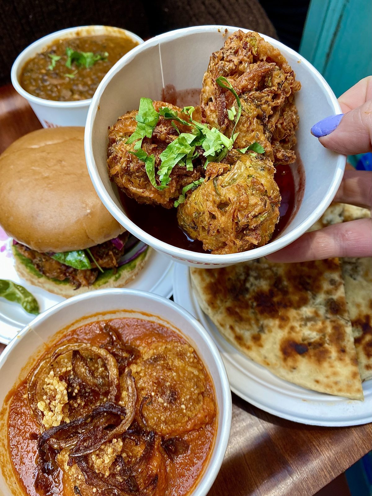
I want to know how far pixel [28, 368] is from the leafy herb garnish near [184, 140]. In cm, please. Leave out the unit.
14.0

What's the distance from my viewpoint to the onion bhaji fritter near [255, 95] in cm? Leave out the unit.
19.8

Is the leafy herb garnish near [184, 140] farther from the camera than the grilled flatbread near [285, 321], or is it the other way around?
grilled flatbread

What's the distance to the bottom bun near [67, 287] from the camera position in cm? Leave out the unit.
31.5

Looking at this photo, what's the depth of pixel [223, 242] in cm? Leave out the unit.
19.4

